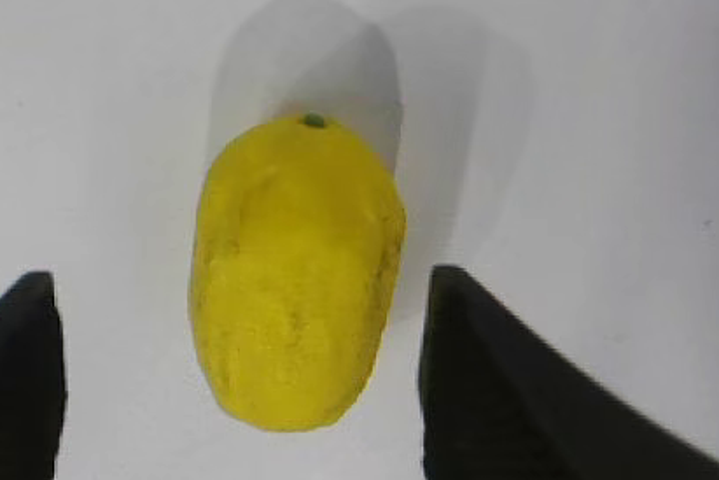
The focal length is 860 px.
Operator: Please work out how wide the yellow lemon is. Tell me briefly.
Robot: 0.041 m wide.
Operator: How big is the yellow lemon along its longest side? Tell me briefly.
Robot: around 0.064 m
